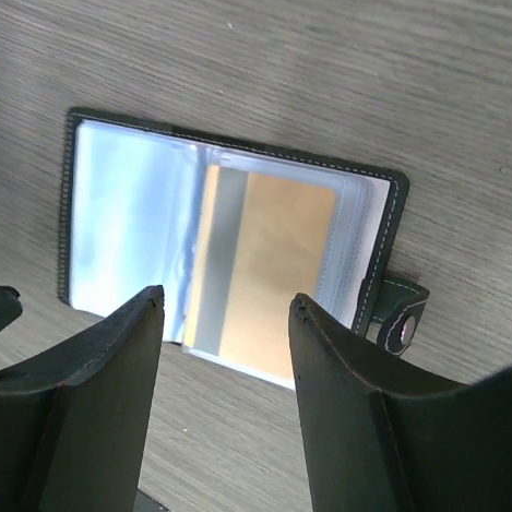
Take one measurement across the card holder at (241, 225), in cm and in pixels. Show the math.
True size ≈ 17.0 cm
Edge pixels: (62, 221), (411, 292)
Apparent size = √((411 − 62)² + (292 − 221)²) = 356 px
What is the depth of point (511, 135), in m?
0.147
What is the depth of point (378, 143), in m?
0.163
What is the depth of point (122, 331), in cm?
10.3
